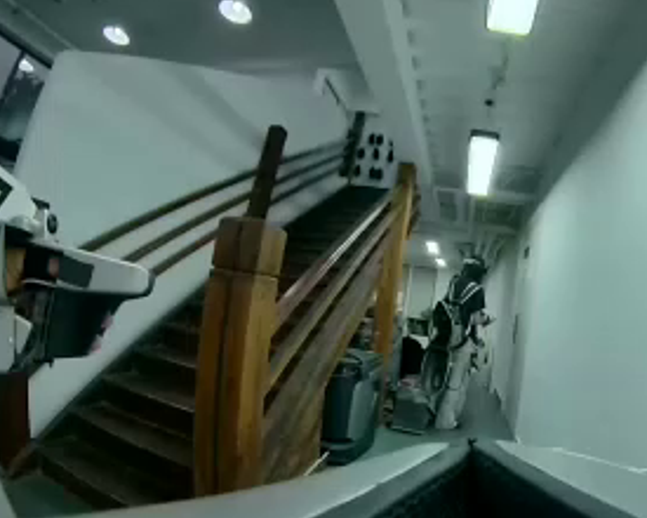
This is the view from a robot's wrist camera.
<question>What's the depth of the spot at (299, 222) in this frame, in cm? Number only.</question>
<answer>427.2</answer>
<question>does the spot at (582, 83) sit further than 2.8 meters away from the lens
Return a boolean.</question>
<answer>false</answer>
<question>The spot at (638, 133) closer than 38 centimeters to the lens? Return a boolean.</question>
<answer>false</answer>
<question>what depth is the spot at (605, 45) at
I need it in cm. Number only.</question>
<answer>129.2</answer>
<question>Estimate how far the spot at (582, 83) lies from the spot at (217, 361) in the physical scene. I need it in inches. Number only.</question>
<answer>92.0</answer>
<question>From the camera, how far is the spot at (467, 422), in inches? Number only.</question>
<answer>119.1</answer>
